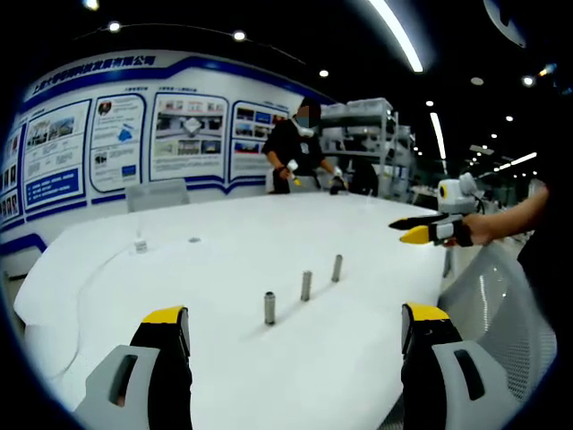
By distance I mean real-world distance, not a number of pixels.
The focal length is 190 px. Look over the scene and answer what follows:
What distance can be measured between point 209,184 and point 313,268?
6.843 feet

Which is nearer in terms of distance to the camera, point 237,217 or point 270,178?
point 237,217

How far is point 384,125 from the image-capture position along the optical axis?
189.2 centimetres

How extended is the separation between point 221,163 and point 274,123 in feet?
3.27

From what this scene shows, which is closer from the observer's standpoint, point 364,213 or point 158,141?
point 364,213

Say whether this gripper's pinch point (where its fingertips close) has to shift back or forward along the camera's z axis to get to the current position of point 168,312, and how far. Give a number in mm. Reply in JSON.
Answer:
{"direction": "back", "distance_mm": 32}

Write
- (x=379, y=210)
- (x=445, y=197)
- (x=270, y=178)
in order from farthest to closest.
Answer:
1. (x=270, y=178)
2. (x=379, y=210)
3. (x=445, y=197)

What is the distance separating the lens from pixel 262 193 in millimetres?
2724

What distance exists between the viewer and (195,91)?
164.5 cm

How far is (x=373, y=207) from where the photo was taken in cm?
117.5

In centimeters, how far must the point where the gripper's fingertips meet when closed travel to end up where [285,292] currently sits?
22.8

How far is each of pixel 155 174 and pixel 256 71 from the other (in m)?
1.93

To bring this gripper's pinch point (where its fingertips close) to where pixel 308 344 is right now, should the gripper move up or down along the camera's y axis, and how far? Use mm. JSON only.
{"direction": "down", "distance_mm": 110}

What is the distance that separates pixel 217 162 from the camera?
6.980 ft

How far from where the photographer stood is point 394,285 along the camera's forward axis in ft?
1.14

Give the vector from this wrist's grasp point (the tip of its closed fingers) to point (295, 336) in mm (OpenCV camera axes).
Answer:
(2, 106, 115)

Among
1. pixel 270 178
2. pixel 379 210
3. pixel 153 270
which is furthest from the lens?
pixel 270 178

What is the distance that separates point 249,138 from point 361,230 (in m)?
2.15

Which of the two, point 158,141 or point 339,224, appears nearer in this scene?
point 339,224

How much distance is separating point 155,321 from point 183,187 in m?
1.22

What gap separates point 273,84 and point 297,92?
491mm

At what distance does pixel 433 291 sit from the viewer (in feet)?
1.01

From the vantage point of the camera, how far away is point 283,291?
1.095 ft

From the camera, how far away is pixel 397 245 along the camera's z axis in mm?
570

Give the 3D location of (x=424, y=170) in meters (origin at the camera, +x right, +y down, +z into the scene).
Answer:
(3.679, -1.354, 4.223)

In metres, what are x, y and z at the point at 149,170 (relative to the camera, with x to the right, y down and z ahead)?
(-1.548, -0.527, 1.577)

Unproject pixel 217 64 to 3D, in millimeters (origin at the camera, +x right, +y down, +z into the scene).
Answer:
(-952, -1956, 1670)
